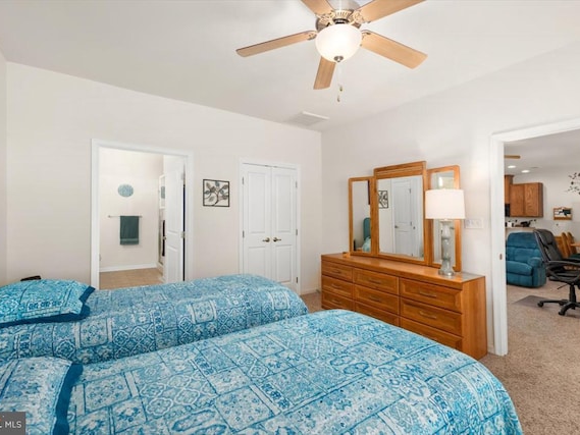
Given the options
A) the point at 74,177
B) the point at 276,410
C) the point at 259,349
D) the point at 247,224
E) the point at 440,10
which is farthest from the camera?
the point at 247,224

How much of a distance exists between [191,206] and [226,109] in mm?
1369

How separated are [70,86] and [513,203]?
9.47 meters

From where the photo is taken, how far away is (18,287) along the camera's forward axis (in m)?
1.64

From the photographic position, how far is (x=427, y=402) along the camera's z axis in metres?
1.00

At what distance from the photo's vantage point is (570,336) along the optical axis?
123 inches

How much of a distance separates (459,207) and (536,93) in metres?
1.14

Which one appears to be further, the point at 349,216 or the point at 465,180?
the point at 349,216

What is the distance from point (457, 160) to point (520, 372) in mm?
2013

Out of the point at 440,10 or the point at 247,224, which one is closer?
the point at 440,10

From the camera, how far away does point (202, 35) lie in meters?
2.19

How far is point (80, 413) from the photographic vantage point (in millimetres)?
887

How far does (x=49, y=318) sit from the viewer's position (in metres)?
1.55

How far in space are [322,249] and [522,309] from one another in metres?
2.84

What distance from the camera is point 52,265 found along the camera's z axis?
276cm

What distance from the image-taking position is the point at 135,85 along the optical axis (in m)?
3.03

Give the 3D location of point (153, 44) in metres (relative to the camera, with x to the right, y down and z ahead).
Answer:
(-1.12, -1.41, 2.30)

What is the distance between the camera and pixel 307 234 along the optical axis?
15.4 feet

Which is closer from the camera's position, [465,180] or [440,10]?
[440,10]

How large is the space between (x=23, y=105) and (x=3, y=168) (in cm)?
64

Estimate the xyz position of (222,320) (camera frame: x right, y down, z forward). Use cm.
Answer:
(-46, 71, 195)

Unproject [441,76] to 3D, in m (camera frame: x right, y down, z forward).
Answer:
(1.50, -1.39, 2.89)

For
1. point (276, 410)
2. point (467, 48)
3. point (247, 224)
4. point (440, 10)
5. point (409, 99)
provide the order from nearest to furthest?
point (276, 410)
point (440, 10)
point (467, 48)
point (409, 99)
point (247, 224)
